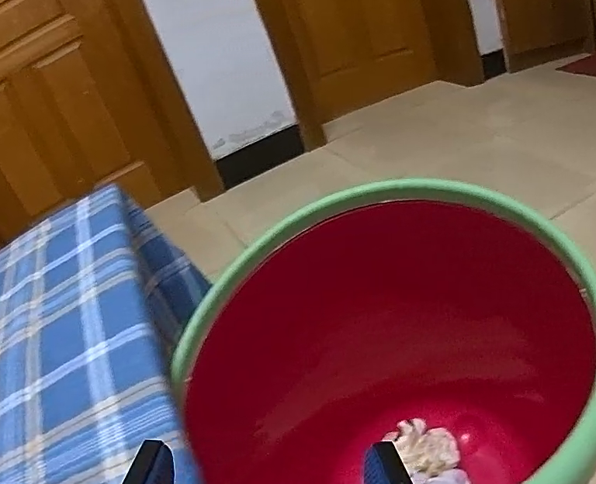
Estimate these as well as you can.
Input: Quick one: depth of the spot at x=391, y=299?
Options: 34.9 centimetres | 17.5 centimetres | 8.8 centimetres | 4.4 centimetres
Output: 34.9 centimetres
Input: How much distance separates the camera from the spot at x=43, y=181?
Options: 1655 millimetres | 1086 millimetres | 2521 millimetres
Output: 1655 millimetres
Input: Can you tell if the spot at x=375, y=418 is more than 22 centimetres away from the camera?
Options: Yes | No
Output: Yes
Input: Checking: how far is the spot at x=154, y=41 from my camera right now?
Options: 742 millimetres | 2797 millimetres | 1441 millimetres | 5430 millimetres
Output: 1441 millimetres
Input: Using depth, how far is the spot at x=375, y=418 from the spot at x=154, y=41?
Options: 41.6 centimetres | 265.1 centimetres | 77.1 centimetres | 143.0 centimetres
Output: 143.0 centimetres
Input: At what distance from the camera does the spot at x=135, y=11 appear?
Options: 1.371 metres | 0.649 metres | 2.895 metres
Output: 1.371 metres
